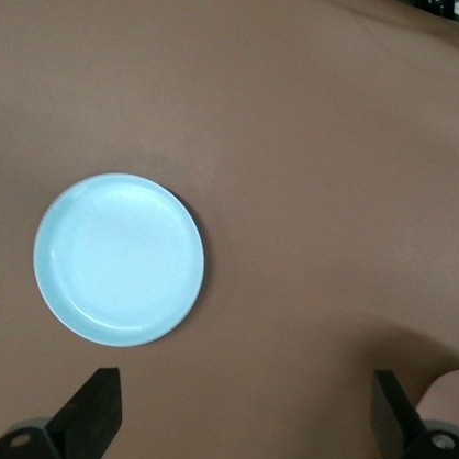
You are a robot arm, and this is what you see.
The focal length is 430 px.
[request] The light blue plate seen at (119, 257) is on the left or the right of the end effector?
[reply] Left.
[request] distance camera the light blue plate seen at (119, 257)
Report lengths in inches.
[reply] 18.3 inches.
